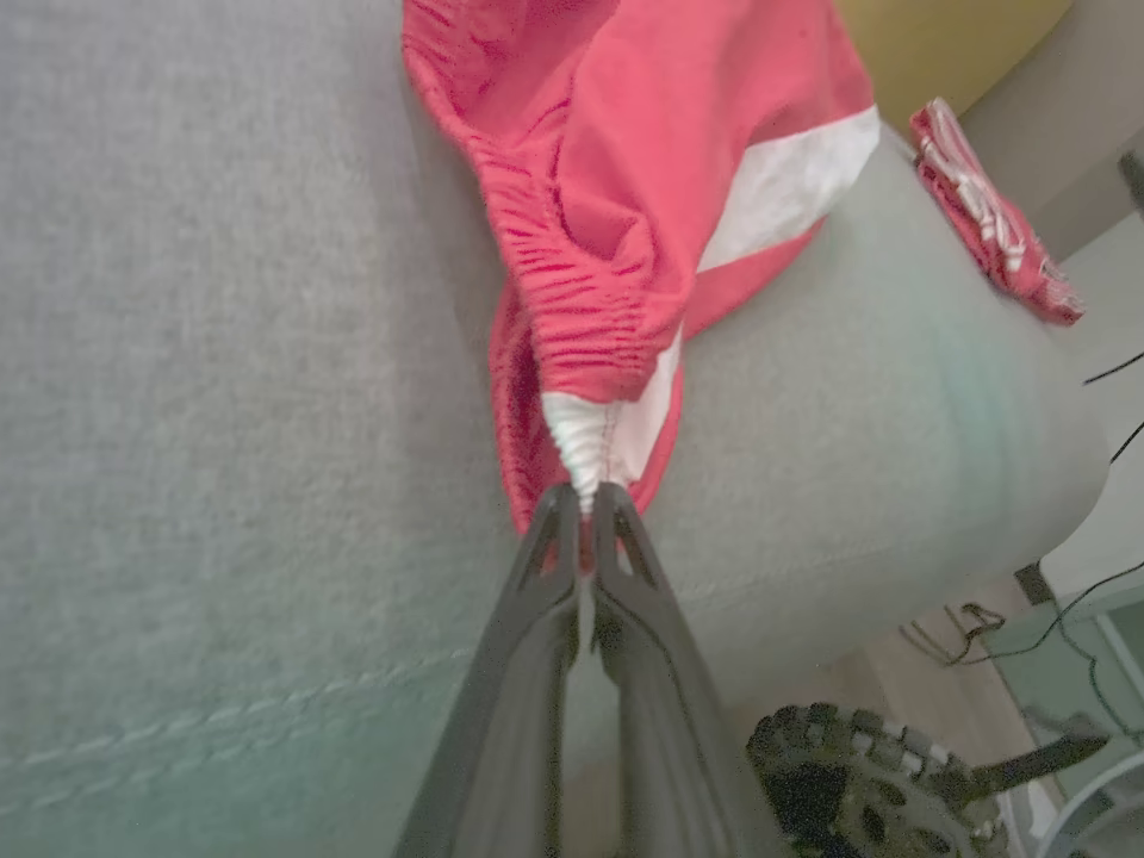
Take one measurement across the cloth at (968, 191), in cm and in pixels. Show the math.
Real size ~ 23.2 cm
Opposite edges: (917, 113), (1057, 324)
Apparent size = sqrt((1057 - 917)**2 + (324 - 113)**2) = 253 px
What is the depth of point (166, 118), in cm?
12.1
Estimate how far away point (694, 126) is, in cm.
16.1
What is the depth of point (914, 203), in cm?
42.0
